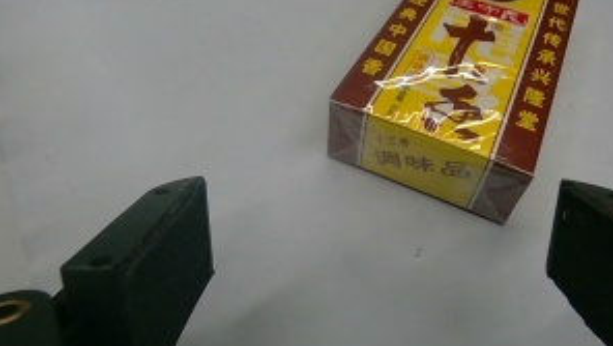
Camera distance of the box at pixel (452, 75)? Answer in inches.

5.3

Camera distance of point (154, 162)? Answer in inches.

5.7

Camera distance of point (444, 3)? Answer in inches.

6.2

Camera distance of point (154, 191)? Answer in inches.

3.5

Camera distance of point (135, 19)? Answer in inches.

7.6

